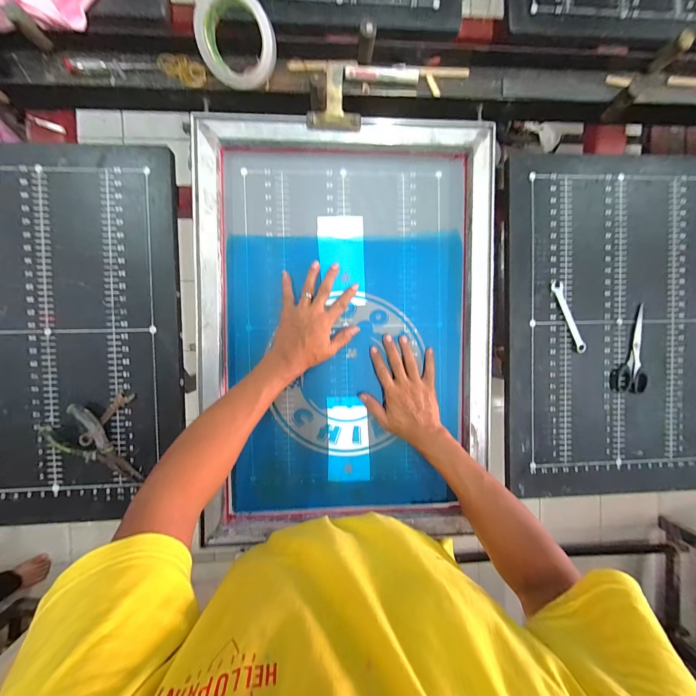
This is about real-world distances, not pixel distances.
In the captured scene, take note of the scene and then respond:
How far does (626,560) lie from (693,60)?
2.046m

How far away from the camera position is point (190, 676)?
196mm

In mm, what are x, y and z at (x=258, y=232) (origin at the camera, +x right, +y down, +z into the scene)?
(-146, -188, 481)

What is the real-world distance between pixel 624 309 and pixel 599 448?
0.827 feet

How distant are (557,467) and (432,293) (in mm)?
385

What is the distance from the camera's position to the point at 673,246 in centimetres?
53.0

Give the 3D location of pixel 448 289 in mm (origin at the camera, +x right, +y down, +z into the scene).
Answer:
(168, -98, 496)

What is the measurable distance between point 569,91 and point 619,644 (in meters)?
0.723

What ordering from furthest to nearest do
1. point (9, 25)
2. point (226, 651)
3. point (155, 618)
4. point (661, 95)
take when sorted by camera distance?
point (661, 95)
point (9, 25)
point (155, 618)
point (226, 651)

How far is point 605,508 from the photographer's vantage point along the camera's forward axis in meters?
1.492

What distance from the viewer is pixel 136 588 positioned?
240mm

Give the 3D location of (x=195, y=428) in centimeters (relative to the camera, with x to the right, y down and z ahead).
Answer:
(-19.2, 10.2, 37.0)

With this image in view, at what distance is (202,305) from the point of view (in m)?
0.454

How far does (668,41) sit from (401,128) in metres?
0.453

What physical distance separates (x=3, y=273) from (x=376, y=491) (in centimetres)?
69.0

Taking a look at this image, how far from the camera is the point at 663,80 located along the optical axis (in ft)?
1.703

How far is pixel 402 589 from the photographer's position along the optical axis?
10.13 inches

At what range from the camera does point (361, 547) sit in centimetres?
31.6

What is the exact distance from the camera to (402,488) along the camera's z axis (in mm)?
508

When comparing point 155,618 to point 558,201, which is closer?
point 155,618

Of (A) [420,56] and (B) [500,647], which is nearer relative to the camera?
(B) [500,647]

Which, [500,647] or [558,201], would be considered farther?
[558,201]

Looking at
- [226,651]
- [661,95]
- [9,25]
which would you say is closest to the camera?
[226,651]
